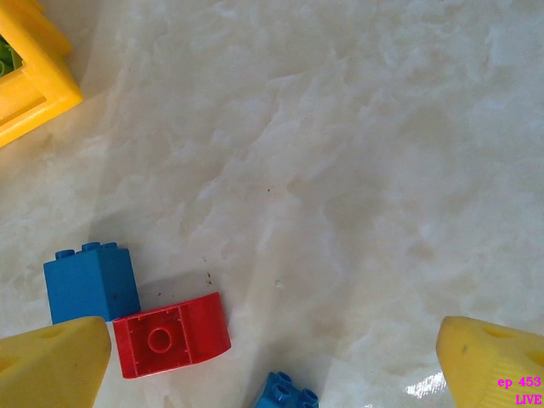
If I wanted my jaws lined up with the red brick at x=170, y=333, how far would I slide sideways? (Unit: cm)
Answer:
The sideways correction needed to align the end effector with the red brick at x=170, y=333 is 5.4 centimeters left.
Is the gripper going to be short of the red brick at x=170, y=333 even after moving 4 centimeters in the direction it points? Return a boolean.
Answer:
True
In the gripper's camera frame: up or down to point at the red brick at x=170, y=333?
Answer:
To line up on the red brick at x=170, y=333, the camera view shows the gripper should go down.
